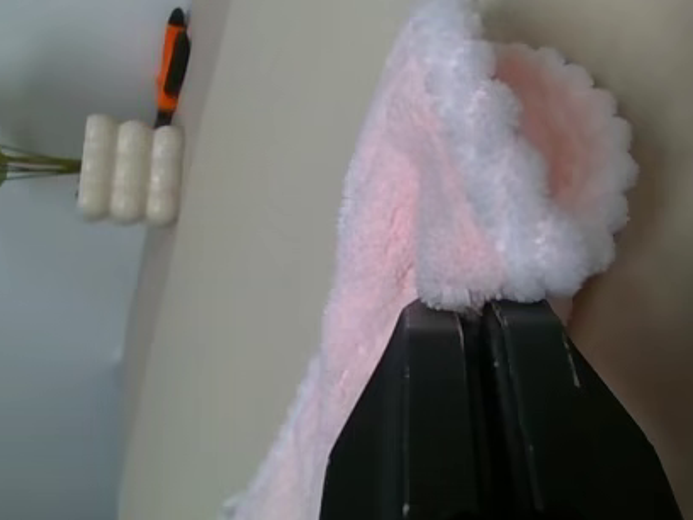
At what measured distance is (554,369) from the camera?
2.62 inches

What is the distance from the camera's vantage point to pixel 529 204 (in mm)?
80

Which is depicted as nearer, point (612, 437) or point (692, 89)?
point (612, 437)

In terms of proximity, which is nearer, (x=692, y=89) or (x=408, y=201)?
(x=692, y=89)

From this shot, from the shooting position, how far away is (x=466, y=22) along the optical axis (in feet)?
0.321

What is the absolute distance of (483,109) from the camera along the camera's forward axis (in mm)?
87

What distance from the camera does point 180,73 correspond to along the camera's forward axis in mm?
626

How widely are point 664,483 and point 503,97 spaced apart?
2.05 inches

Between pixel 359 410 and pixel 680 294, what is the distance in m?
0.045

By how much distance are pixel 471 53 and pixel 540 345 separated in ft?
0.146

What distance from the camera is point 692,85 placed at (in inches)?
3.38

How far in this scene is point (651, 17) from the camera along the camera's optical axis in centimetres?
9.4

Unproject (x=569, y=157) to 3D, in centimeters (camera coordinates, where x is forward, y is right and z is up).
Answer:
(9.0, 3.1, 1.4)

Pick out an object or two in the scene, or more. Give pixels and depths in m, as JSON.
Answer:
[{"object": "towel", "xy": [520, 179], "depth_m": 0.082}]

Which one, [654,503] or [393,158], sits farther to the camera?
[393,158]

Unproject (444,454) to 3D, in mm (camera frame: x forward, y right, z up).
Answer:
(61, 9, -18)

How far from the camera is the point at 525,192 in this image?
3.20 inches
